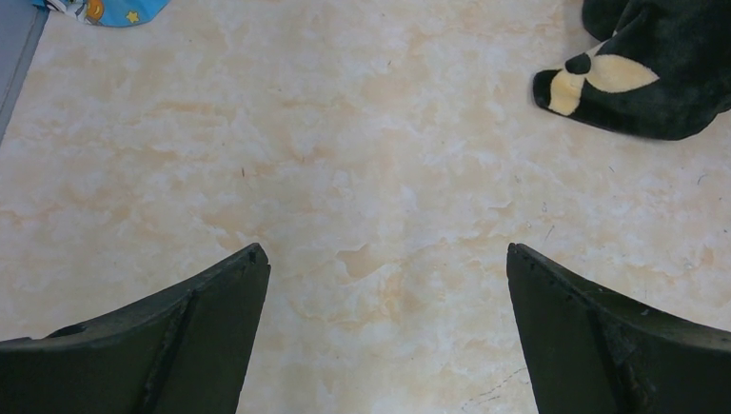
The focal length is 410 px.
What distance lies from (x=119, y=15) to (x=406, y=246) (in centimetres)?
35.5

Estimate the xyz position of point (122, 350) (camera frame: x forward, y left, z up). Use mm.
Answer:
(70, 40, -24)

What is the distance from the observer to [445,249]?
0.376 metres

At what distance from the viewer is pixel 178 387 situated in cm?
8.8

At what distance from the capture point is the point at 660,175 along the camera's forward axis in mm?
413

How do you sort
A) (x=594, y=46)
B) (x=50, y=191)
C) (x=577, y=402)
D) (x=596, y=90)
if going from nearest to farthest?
1. (x=577, y=402)
2. (x=50, y=191)
3. (x=596, y=90)
4. (x=594, y=46)

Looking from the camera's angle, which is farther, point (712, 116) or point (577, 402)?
point (712, 116)

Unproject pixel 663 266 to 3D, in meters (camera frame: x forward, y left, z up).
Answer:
(0.386, -0.293, -0.058)

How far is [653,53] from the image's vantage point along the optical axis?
0.374 metres

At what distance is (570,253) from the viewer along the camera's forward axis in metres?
0.383

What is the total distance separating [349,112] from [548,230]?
22.6 cm

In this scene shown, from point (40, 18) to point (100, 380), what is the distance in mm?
498

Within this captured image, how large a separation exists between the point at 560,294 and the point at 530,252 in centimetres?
3.1

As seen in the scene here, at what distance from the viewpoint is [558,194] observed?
399 millimetres

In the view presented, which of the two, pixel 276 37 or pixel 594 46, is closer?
pixel 276 37

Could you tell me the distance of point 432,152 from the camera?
1.319ft

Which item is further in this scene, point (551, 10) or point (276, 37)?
point (551, 10)

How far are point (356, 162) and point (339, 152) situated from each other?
0.062 ft

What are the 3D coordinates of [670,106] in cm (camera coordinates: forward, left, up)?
(37.8, -29.5, 9.8)

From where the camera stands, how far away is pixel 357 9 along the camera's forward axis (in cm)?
44.4

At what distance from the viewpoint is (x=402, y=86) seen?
42.1cm

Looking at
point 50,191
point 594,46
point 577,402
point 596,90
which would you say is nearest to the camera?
point 577,402

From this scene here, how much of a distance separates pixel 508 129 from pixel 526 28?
135 mm
